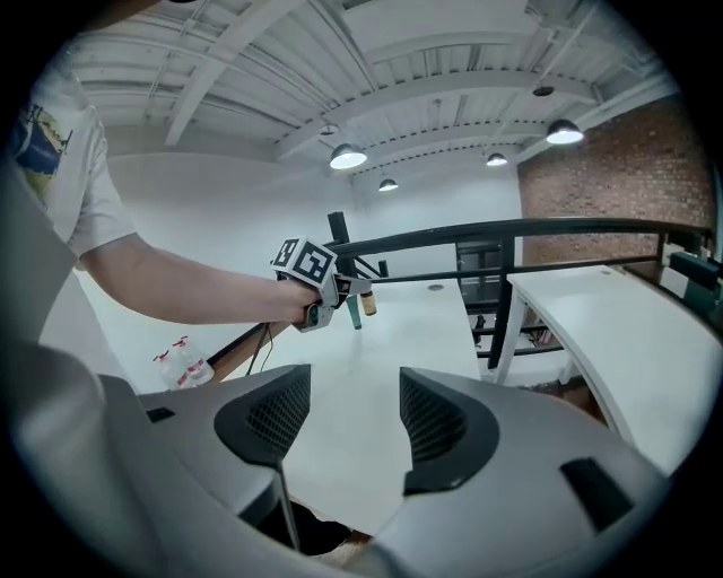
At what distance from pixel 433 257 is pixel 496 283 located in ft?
8.136

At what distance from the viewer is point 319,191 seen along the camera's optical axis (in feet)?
12.567

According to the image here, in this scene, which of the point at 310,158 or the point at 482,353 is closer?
the point at 482,353

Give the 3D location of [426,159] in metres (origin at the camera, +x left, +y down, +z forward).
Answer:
(-2.168, -3.940, 4.522)

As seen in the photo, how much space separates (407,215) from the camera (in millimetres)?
5312

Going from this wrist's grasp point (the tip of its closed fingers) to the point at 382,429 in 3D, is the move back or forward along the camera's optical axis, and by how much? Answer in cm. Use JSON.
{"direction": "forward", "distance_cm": 11.1}

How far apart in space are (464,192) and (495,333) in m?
5.420

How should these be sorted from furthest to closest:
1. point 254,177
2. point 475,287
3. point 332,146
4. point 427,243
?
point 475,287, point 332,146, point 254,177, point 427,243

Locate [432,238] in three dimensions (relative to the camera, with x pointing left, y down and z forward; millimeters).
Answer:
(-339, -204, 735)

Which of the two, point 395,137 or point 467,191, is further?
point 467,191

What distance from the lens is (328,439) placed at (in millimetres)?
214

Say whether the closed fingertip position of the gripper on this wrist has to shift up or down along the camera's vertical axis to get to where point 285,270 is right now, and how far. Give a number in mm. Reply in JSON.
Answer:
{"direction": "up", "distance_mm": 72}

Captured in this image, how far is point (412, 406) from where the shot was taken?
80 millimetres

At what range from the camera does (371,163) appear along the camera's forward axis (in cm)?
472.8

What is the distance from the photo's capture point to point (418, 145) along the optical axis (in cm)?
316.3

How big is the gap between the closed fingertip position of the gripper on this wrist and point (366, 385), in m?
0.258

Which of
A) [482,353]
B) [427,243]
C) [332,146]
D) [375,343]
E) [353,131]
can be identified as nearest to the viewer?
[375,343]

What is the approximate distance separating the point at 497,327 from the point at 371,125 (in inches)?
150.43

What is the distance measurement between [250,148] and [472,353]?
12.006 ft

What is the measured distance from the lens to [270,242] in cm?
266.8

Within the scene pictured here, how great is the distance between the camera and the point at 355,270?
90.87 inches

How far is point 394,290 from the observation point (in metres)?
0.736

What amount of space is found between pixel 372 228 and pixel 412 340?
5.847m

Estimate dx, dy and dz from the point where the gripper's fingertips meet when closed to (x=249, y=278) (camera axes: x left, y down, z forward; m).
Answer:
(0.159, -0.060, 0.126)

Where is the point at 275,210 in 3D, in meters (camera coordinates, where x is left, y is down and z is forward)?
(1.486, -1.292, 2.724)

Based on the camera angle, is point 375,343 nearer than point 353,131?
Yes

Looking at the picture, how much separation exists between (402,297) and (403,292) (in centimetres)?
4.0
